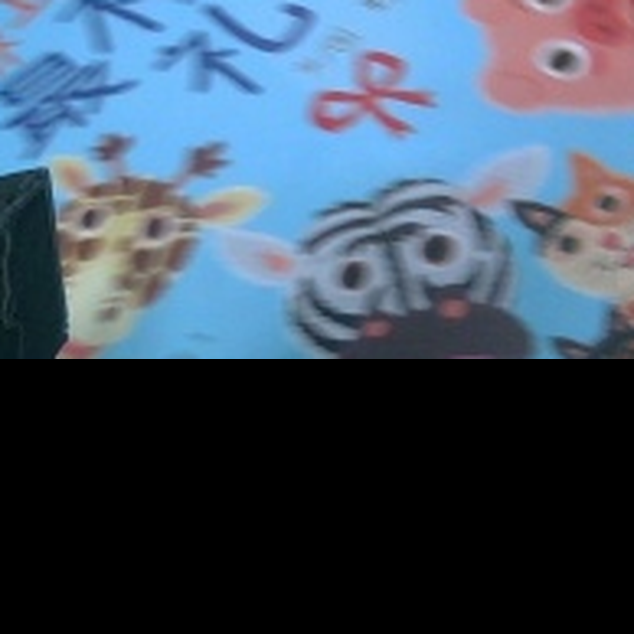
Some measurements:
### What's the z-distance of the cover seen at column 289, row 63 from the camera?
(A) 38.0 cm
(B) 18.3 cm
B

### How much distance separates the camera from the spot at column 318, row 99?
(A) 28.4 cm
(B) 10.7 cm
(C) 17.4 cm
C

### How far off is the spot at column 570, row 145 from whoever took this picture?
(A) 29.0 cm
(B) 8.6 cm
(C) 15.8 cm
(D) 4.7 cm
C

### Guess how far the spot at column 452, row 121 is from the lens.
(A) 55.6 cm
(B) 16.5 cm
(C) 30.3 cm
B

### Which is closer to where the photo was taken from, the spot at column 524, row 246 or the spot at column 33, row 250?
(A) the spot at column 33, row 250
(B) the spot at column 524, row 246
A

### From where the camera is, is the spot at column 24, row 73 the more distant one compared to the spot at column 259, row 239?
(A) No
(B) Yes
B

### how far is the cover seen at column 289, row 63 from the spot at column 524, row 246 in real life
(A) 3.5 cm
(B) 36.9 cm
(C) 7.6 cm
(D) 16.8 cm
C

